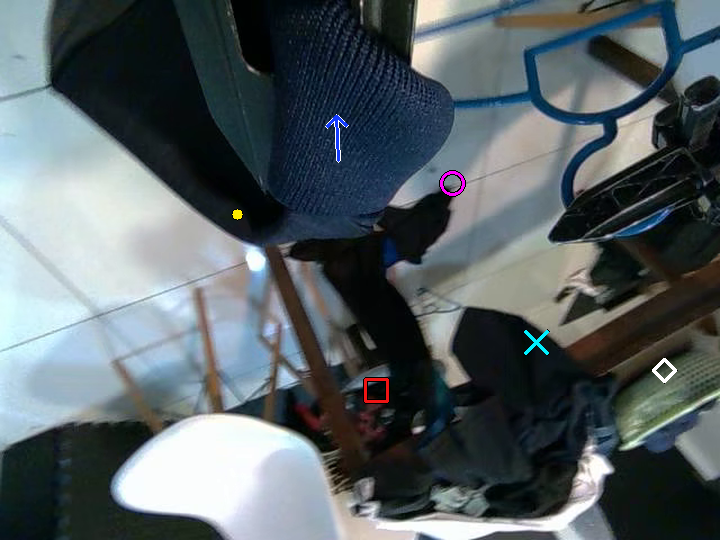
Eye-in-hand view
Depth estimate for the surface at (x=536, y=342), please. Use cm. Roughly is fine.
79cm

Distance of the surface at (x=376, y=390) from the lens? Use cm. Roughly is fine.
117cm

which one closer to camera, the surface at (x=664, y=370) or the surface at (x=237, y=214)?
the surface at (x=237, y=214)

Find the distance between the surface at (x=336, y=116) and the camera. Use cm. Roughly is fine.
7cm

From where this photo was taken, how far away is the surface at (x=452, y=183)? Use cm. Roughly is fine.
133cm

